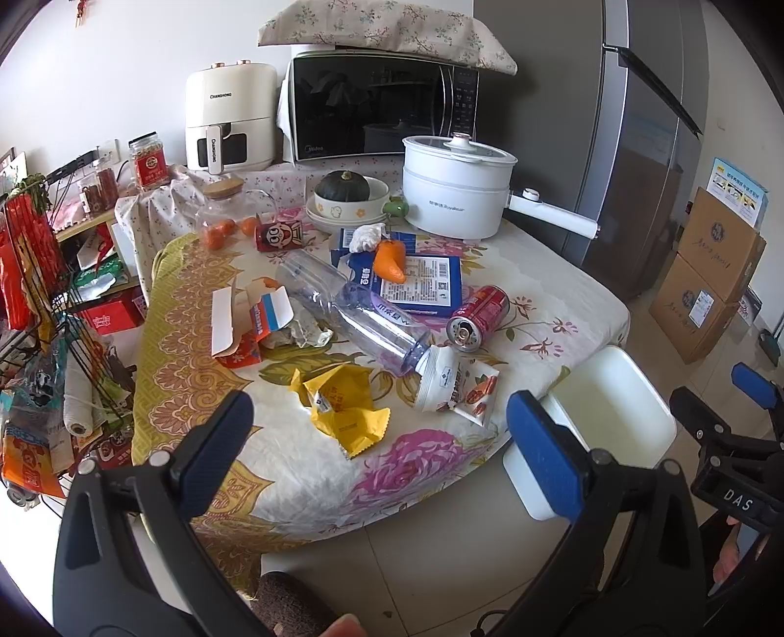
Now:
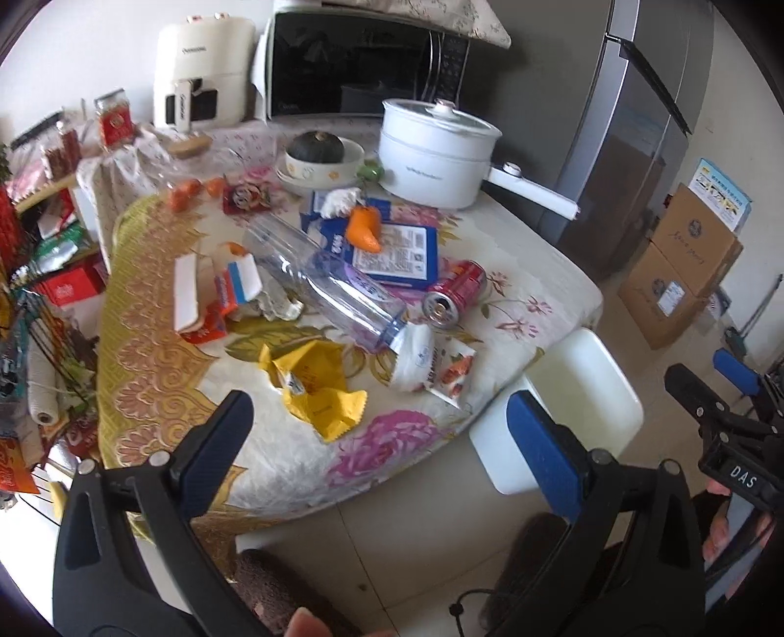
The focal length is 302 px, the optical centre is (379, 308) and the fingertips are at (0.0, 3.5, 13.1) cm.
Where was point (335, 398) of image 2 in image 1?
[360, 417]
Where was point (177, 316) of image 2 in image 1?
[213, 342]
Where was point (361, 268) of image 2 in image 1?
[388, 298]
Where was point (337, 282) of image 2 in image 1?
[365, 311]
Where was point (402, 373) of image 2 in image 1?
[426, 393]
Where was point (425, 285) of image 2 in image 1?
[449, 312]
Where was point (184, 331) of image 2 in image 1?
[220, 355]
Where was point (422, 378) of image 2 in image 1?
[446, 397]
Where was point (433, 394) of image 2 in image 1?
[457, 414]
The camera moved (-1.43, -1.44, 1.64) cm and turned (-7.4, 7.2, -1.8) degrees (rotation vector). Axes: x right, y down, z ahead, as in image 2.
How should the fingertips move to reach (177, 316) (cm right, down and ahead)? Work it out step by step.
Same point in image 1: (213, 342)
Lens distortion: too large to triangulate
Depth by eye ≈ 26.6 cm
Right of the camera ≈ -21.2 cm
Down from the camera ≈ 0.8 cm
Offset = (right, down, depth) - fingertips = (-21.2, 0.8, 26.6) - (0.0, 3.5, 13.1) = (-21.2, -2.7, 13.5) cm
Between the fingers? no
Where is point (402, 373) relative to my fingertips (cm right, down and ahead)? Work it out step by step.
Same point in image 1: (426, 393)
Lens distortion: too large to triangulate
Depth by eye ≈ 27.6 cm
Right of the camera = (x - centre x) · depth / focal length = (402 - 379) · 27.6 / 302 = 2.1 cm
Down from the camera = (y - centre y) · depth / focal length = (373 - 308) · 27.6 / 302 = 5.9 cm
Offset = (right, down, depth) - fingertips = (2.1, 5.9, 27.6) - (0.0, 3.5, 13.1) = (2.1, 2.4, 14.5) cm
Between the fingers? no
